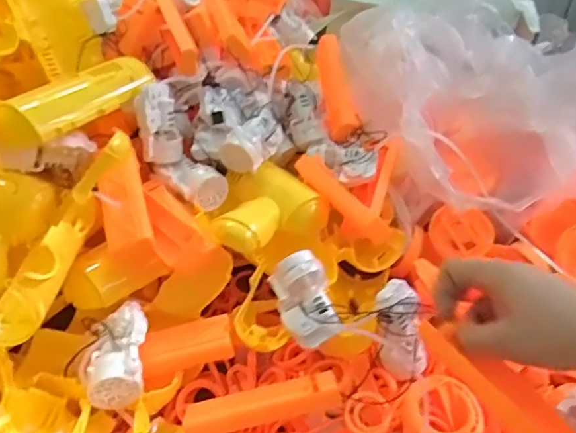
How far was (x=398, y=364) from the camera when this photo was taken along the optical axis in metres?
0.410

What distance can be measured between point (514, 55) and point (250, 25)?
0.282m

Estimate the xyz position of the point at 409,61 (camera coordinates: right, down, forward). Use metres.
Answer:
(0.110, -0.141, 0.476)

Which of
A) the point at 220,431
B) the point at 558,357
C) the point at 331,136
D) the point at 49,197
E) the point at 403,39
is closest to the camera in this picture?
the point at 558,357

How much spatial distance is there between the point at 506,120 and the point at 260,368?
33.0 cm

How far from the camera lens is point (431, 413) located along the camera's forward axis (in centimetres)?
38.9

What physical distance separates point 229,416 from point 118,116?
29.5cm

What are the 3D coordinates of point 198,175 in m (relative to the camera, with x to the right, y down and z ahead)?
(-0.078, -0.036, 0.461)

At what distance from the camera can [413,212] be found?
0.510 meters

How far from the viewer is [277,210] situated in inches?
17.65

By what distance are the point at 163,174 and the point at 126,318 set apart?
5.55 inches

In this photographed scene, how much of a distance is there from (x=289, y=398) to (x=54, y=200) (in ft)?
0.801

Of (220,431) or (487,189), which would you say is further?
(487,189)

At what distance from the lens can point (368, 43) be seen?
49.1 centimetres

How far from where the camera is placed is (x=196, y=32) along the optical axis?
50.9 centimetres

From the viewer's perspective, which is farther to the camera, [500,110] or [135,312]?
[500,110]

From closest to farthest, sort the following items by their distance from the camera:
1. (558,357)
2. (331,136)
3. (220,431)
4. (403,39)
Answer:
(558,357), (220,431), (403,39), (331,136)

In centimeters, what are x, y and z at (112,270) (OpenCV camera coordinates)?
(-12.9, 4.0, 38.9)

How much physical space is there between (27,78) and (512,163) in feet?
1.603

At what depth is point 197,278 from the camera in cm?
43.0

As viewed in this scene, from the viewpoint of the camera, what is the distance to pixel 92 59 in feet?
1.633

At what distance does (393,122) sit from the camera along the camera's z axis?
1.665 feet

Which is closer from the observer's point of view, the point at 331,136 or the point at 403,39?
the point at 403,39
